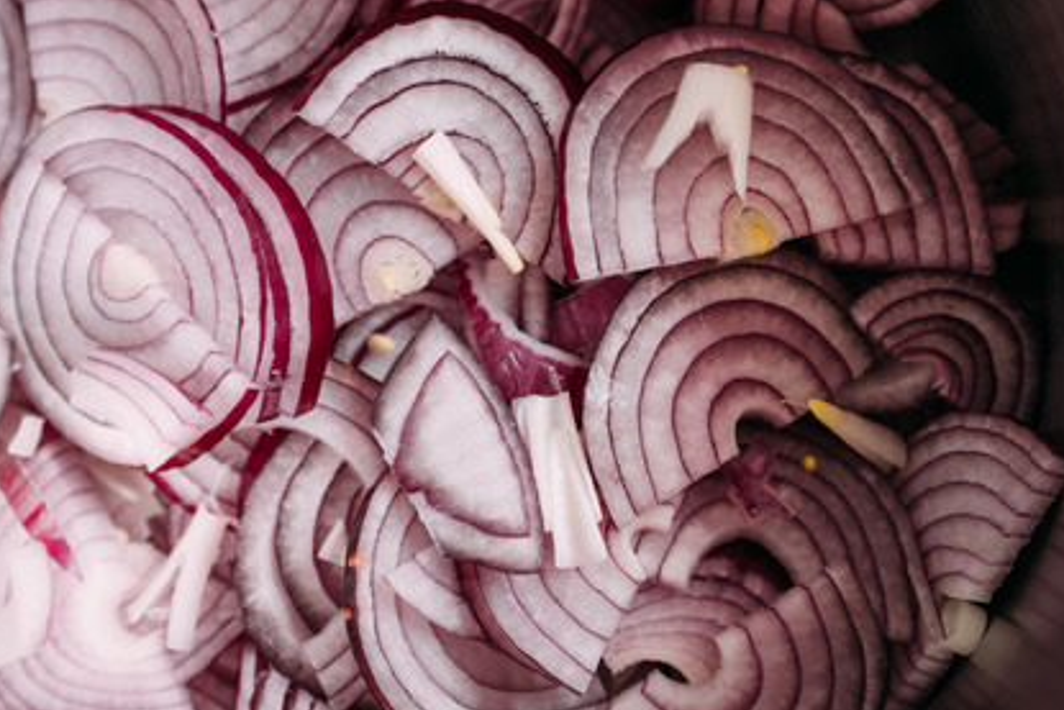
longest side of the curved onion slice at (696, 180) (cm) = 6
